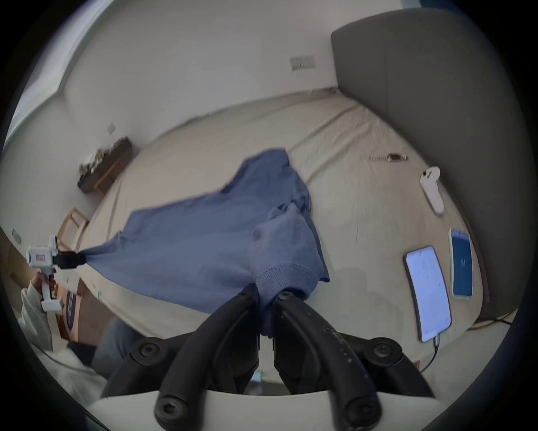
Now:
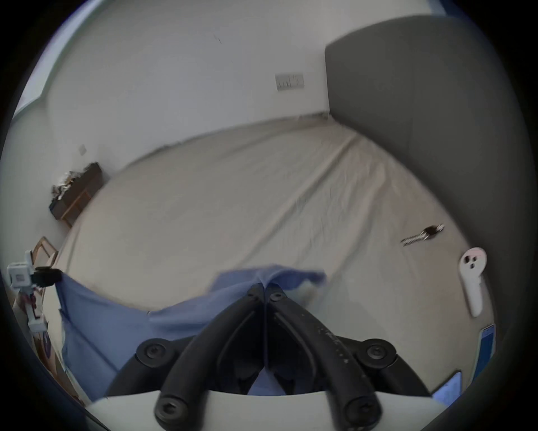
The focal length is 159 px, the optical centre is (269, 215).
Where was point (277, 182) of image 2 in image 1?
[292, 131]
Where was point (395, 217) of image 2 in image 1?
[367, 148]
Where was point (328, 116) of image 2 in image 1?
[337, 90]
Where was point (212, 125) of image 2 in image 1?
[237, 99]
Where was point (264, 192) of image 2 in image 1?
[284, 137]
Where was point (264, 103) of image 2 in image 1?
[281, 79]
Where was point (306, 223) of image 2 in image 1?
[308, 149]
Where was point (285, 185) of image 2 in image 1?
[297, 132]
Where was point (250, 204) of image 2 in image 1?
[275, 142]
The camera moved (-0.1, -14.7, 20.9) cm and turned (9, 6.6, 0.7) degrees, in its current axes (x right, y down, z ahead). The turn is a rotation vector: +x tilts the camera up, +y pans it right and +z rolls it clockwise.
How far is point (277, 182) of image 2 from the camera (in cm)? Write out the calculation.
Same point in image 1: (292, 131)
Lens distortion: too large to triangulate
Estimated depth ≈ 39.2 cm
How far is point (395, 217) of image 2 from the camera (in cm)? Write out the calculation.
Same point in image 1: (367, 148)
Lens distortion: too large to triangulate
Estimated depth ≈ 25.0 cm
